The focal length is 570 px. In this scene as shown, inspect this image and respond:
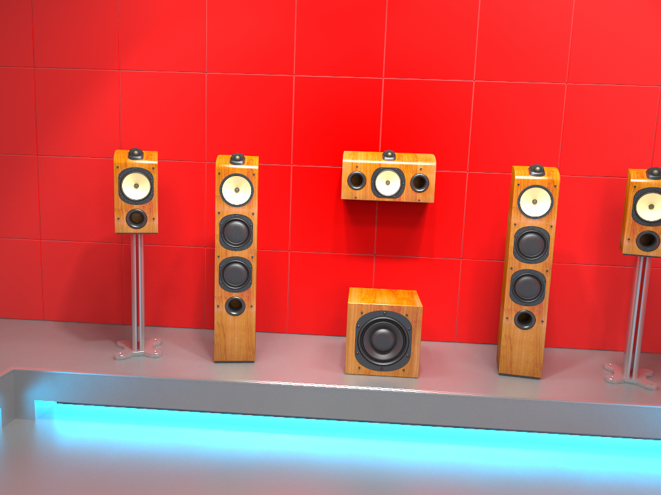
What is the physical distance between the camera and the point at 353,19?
3.15 meters

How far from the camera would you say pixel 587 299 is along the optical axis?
10.8 feet

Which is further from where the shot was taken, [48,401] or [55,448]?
[48,401]

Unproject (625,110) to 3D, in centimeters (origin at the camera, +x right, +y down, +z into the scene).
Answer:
(162, -75, 313)

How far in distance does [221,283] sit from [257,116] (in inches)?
40.3

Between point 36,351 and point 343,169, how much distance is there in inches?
73.0

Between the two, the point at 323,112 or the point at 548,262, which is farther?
the point at 323,112

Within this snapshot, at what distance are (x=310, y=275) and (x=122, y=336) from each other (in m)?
1.12

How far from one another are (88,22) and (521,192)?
2.54 m

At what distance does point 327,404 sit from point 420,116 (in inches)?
64.8

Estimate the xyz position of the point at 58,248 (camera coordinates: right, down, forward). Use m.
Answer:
(-1.63, 0.01, 3.43)

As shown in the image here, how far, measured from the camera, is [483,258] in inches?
130

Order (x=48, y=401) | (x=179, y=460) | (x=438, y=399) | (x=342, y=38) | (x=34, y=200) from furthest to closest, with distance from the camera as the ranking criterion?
(x=34, y=200) > (x=342, y=38) > (x=48, y=401) > (x=438, y=399) > (x=179, y=460)

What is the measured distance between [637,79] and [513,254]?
1.27 metres

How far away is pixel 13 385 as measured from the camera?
2.72 meters

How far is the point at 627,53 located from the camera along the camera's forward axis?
3090 millimetres

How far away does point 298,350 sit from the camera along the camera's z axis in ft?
10.3

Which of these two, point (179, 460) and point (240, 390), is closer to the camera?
point (179, 460)

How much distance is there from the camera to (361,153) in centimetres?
310

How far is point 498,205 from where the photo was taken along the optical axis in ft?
10.7

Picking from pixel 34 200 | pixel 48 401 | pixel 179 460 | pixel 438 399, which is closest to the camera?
pixel 179 460

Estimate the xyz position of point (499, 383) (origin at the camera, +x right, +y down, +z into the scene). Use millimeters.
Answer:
(817, 655, 2761)

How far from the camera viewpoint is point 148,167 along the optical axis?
9.18 feet
